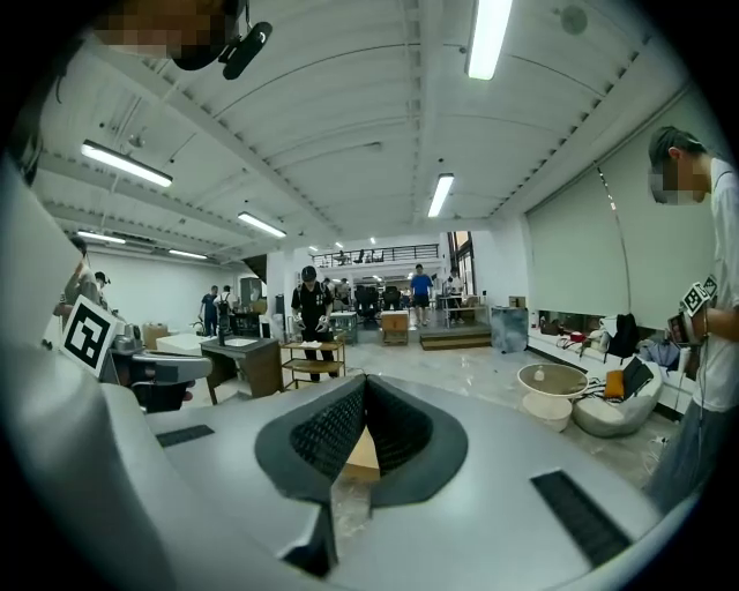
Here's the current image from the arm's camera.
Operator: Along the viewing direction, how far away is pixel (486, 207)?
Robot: about 2.94 m
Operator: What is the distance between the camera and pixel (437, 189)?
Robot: about 2.01 m
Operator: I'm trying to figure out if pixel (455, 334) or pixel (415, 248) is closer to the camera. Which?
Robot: pixel (455, 334)
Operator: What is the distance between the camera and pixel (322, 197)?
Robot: about 2.65 m
